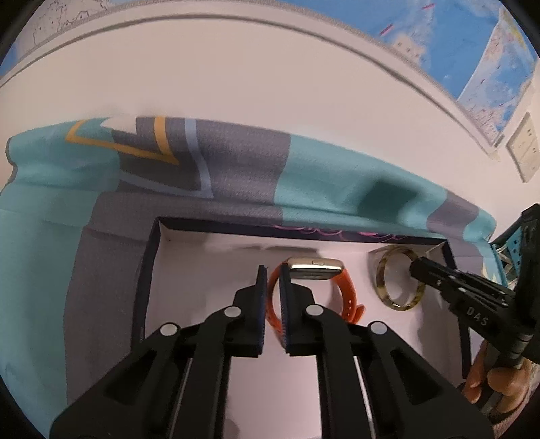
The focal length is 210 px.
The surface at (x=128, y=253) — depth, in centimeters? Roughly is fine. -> 12 centimeters
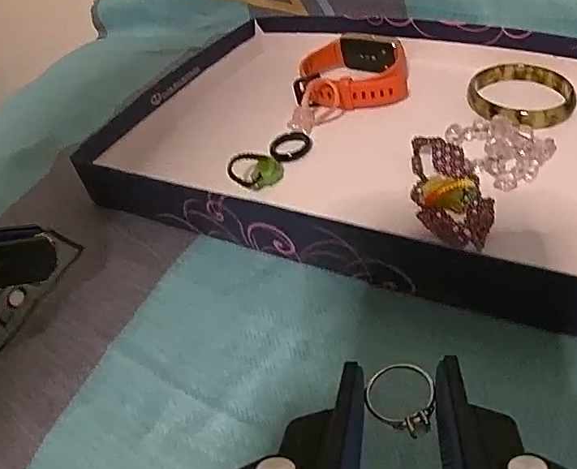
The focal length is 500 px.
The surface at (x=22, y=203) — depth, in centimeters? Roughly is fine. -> 31 centimeters
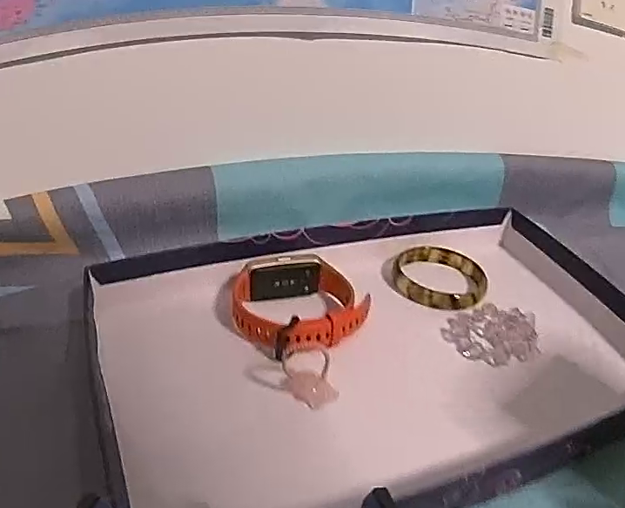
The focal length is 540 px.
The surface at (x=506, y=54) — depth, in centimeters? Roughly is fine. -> 42 centimeters
